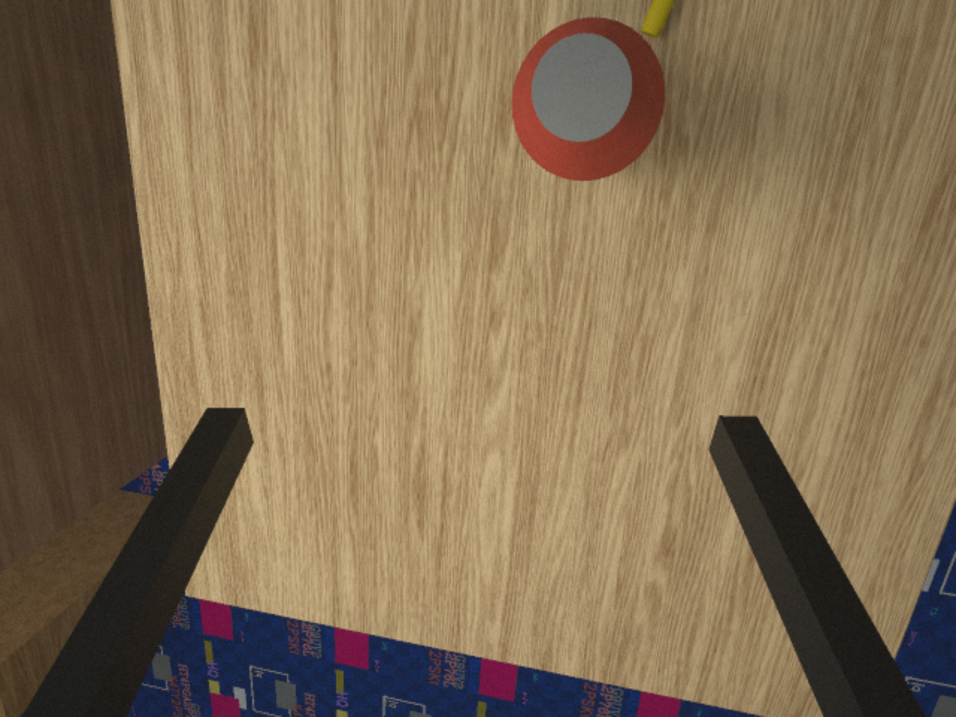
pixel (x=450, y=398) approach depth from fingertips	23.2 cm
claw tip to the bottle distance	10.7 cm
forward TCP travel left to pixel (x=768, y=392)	20.1 cm
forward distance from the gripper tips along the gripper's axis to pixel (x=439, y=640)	17.4 cm
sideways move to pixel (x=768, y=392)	right 18.3 cm
